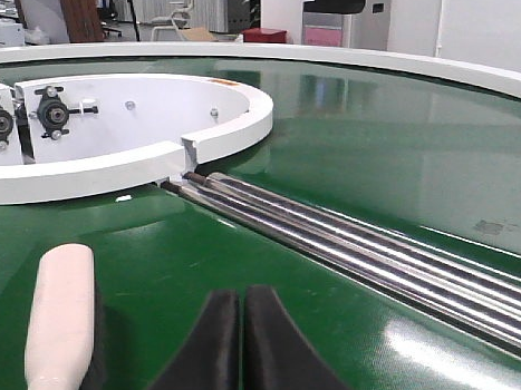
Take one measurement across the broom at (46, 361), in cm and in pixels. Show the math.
Actual size ≈ 3.3 cm
Edges: (24, 357), (87, 370)
Apparent size = sqrt((87 - 24)^2 + (370 - 357)^2) = 64 px
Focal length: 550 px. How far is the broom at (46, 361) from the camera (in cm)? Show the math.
Distance = focal length * actual size / apparent size = 550 * 3.3 / 64 = 28.4 cm
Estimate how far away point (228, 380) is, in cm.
8.6
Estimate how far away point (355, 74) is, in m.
1.34
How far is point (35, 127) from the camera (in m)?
1.09
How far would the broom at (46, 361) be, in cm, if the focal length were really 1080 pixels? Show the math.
Distance = focal length * actual size / apparent size = 1080 * 3.3 / 64 = 55.7 cm
